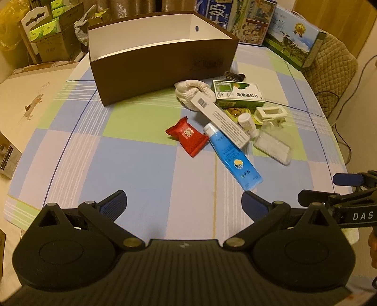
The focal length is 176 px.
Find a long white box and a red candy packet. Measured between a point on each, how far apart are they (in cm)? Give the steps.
Long white box: at (220, 118), depth ~ 30.1 cm
Red candy packet: at (187, 137), depth ~ 30.6 cm
Offset in the image plane ~ 6.7 cm
Depth offset = 30.6 - 30.1 = 0.5 cm
Straight-line distance = sqrt(offset in the image plane**2 + depth offset**2) = sqrt(6.7**2 + 0.5**2) = 6.7 cm
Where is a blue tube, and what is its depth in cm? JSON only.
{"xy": [233, 158], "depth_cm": 30.5}
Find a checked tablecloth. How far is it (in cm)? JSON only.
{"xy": [141, 165], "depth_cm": 29.2}
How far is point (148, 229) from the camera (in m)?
0.236
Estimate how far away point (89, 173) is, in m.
0.272
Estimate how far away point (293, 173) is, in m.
0.310
